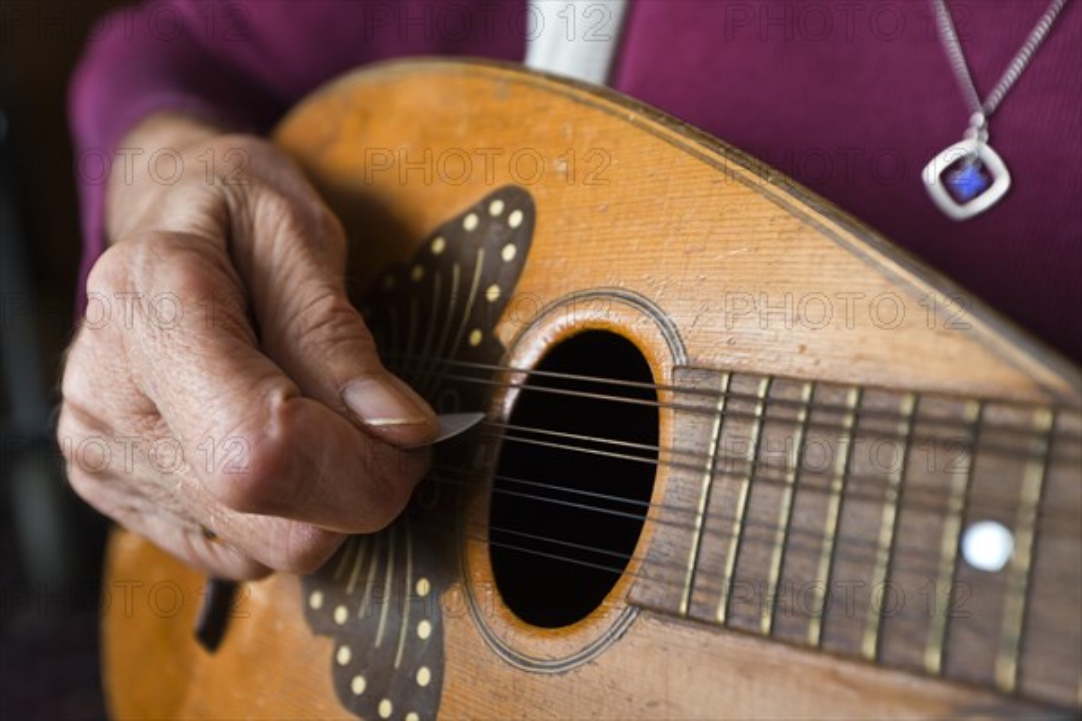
The segment joining the pendant at x=967, y=179 and the spot at pixel x=671, y=168 has a length of 0.065 meters.
A string stretched from the sound hole at x=572, y=480 to the spot at pixel x=776, y=233 would measure 0.086 meters.
The pendant sits 0.339 meters from the camera.
A straight line from the spot at pixel x=926, y=606 to the spot at pixel x=646, y=424 would be 0.100 meters long.
The sound hole is at a depth of 0.364 meters.
